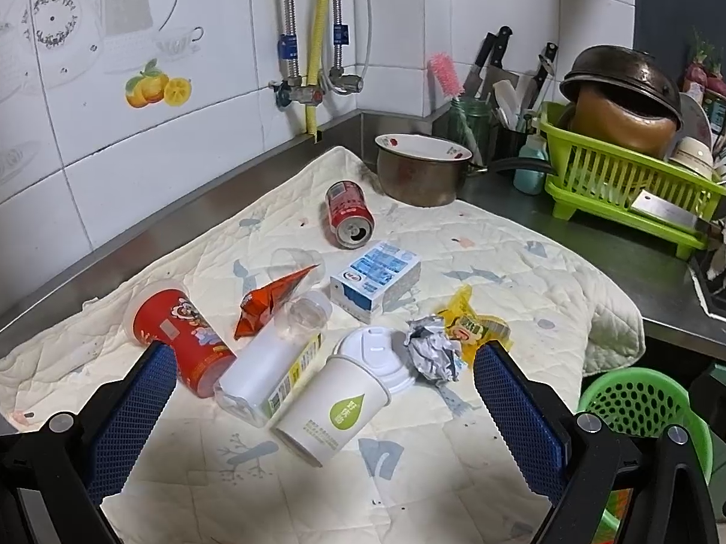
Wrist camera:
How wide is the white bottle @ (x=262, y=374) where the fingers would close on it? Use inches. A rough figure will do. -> Somewhere near 2 inches.
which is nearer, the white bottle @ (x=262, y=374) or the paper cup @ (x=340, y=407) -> Pretty sure it's the paper cup.
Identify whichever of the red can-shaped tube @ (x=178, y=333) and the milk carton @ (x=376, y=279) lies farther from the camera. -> That's the milk carton.
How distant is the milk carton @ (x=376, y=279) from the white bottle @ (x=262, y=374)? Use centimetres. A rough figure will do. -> About 17 centimetres apart.
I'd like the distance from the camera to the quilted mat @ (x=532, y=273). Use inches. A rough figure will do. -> Roughly 19 inches from the viewpoint.
